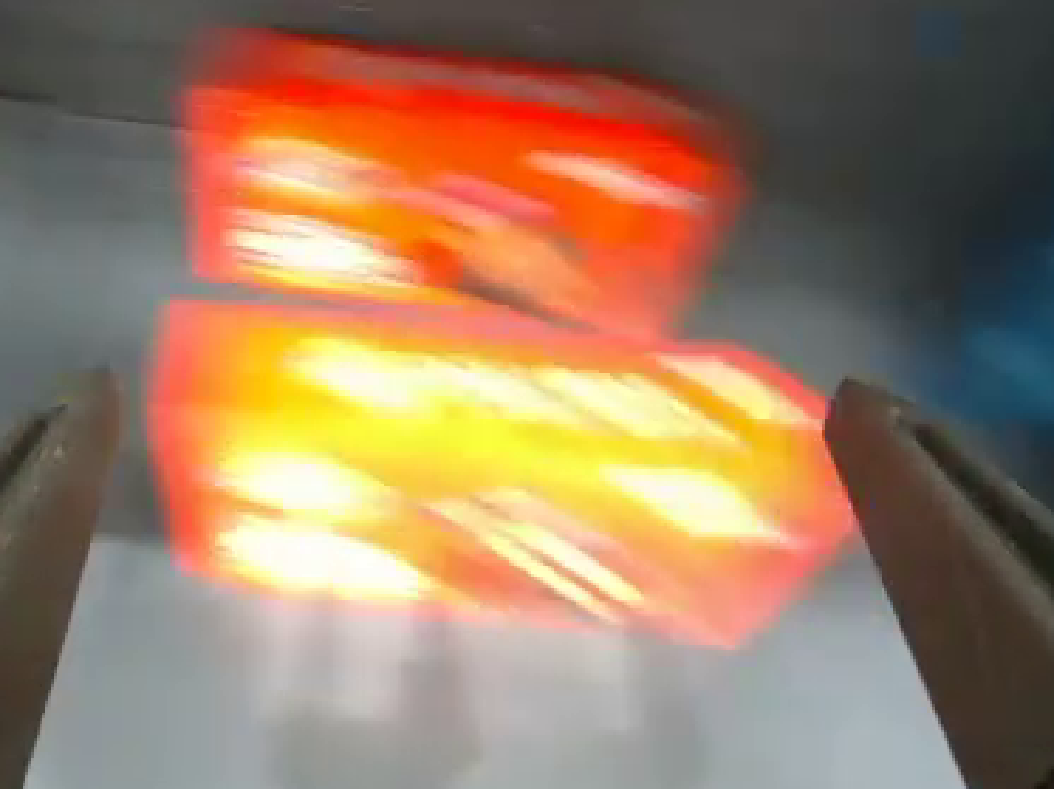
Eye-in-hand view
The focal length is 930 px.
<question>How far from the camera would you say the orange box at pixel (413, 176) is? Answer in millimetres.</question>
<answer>384mm</answer>
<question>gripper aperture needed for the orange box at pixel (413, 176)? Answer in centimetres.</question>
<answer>10.6cm</answer>
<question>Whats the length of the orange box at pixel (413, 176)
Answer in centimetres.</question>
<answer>25.9cm</answer>
